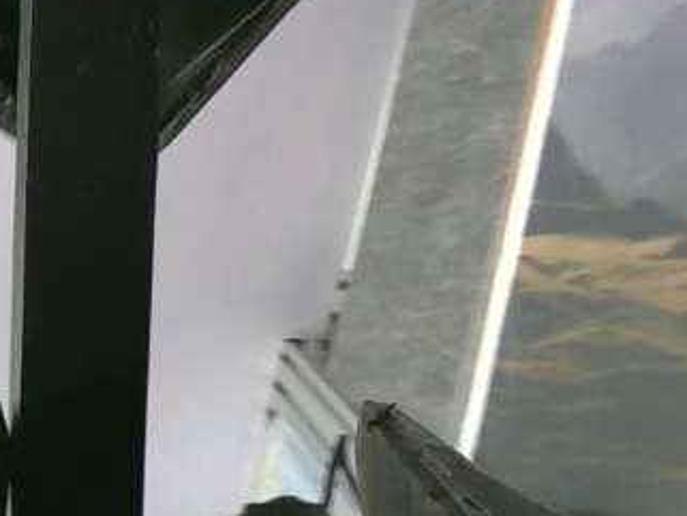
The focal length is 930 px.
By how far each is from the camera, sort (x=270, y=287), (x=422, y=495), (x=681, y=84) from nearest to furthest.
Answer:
(x=422, y=495)
(x=681, y=84)
(x=270, y=287)

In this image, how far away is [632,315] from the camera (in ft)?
1.651

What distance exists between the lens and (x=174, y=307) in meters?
0.833

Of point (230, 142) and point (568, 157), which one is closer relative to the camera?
point (568, 157)

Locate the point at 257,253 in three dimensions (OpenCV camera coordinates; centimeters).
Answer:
(-8.1, -0.4, 85.0)

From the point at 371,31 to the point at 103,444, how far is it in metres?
0.740

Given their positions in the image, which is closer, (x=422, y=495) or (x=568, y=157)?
(x=422, y=495)

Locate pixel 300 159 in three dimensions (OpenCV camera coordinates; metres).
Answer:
(-0.041, -0.087, 0.837)

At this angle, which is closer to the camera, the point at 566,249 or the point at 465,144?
the point at 566,249

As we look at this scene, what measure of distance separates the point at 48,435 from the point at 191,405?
76.9 centimetres

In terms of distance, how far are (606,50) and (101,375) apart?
47.5cm

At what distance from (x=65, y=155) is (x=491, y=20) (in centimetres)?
56.4

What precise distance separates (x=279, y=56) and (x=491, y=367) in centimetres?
34.2

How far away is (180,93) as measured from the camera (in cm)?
19.7

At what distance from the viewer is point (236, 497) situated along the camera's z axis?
3.000ft

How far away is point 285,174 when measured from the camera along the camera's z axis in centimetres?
83.5

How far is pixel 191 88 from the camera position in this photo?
0.645 ft

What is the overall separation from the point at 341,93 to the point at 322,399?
0.268 metres

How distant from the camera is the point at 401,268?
0.713 meters

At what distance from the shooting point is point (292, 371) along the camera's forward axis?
0.864m

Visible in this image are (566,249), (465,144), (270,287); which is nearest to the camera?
(566,249)

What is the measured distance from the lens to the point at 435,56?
0.701m

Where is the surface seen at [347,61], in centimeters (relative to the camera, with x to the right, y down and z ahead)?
(0.0, -16.9, 82.4)
